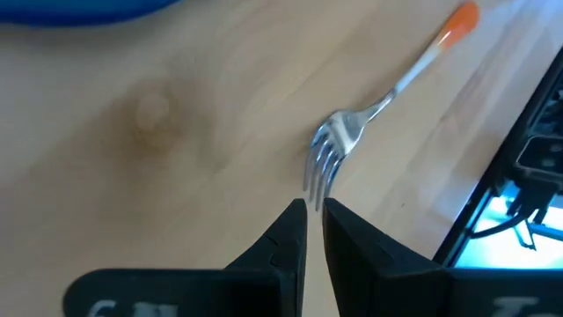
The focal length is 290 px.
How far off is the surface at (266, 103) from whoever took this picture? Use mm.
I'd estimate 131 mm.

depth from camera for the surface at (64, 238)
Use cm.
Its depth is about 9.7 cm.

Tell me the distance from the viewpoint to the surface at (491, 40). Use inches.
Its depth is about 9.1 in.

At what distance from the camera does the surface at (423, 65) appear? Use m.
0.188 m.

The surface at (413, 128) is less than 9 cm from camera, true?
no

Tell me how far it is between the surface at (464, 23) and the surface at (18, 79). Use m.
Roughly 0.253 m.

